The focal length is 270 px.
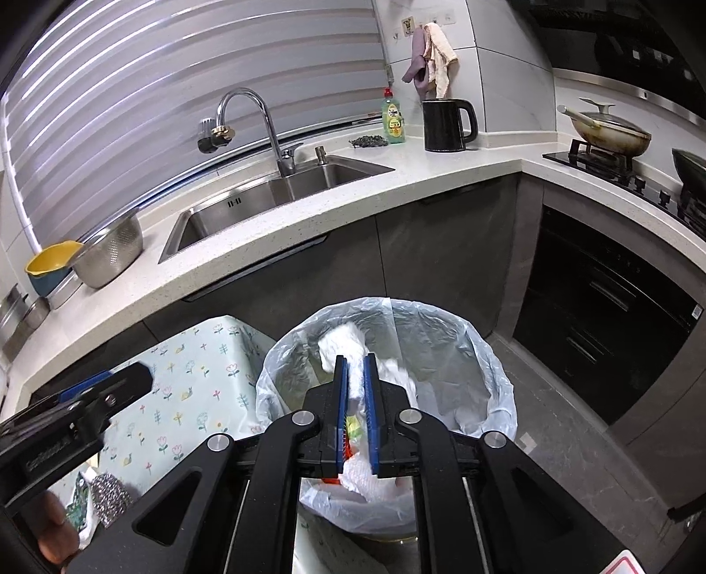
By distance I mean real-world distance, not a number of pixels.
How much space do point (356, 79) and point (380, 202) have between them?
779 millimetres

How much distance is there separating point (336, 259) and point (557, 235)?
2.114ft

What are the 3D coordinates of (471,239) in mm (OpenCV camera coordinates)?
(319, -157, 694)

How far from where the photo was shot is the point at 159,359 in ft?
1.117

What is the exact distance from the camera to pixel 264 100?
764mm

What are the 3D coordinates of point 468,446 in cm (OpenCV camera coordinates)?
(3.5, 4.6, 7.0)

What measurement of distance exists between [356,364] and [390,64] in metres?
1.242

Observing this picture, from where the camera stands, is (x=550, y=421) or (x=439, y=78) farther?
(x=550, y=421)

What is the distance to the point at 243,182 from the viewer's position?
83.8cm

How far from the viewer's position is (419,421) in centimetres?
7.6

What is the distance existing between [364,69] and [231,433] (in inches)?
48.45

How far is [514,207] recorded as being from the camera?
28.15 inches

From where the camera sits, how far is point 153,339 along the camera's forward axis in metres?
0.432

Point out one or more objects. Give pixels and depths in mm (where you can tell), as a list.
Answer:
- crumpled white paper towel [349,345]: 136 mm
- oven [609,318]
- steel scourer [108,490]
- clear bag [490,367]

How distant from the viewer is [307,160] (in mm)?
887

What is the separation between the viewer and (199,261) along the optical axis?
1.351 ft

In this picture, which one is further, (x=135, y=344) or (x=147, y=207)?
(x=147, y=207)

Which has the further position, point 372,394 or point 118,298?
point 118,298
